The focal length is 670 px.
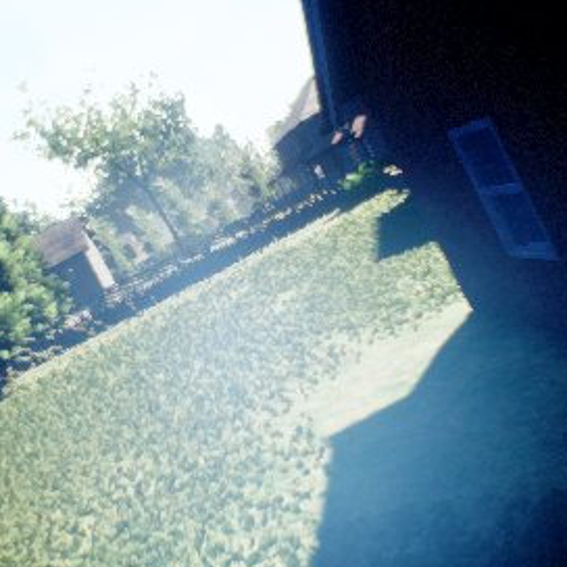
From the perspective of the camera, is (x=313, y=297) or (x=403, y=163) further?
(x=313, y=297)

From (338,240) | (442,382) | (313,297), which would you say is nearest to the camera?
(442,382)

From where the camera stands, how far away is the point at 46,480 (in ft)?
38.3

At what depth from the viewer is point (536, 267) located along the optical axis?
755 cm

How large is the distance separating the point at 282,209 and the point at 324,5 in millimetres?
55309

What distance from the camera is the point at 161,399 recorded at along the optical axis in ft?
44.7

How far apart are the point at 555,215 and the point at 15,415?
1907cm

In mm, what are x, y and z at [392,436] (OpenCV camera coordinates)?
(1073, 1558, 7105)

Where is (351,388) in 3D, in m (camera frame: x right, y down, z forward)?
(0.84, 1.37, 9.02)

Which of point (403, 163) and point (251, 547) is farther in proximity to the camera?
point (403, 163)

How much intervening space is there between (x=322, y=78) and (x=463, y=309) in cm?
397

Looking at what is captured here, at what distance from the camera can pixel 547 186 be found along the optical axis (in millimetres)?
6501

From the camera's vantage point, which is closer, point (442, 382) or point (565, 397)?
point (565, 397)

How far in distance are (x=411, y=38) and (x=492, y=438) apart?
4215 millimetres

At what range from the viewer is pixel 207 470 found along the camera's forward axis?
8.44 meters

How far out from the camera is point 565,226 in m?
6.57

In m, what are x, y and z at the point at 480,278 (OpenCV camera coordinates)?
(2.52, -0.09, 9.18)

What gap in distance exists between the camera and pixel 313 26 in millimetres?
8365

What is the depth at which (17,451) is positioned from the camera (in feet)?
50.2

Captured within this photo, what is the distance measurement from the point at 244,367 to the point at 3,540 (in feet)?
16.7

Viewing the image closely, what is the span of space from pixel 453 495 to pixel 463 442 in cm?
81

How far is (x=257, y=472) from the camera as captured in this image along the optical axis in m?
7.71

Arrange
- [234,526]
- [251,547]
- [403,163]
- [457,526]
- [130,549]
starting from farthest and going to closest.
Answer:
[403,163], [130,549], [234,526], [251,547], [457,526]
